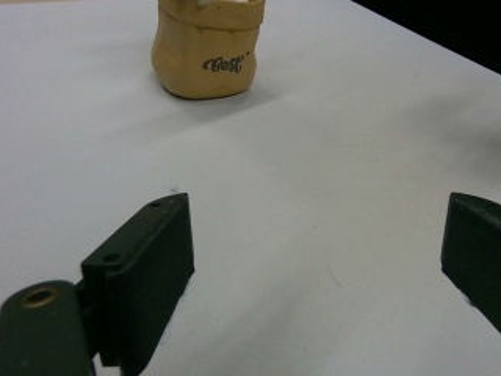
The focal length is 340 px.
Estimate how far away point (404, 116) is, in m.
0.338
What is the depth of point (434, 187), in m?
0.265
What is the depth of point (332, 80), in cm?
35.9
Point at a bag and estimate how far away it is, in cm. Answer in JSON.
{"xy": [205, 52], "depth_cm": 24.6}
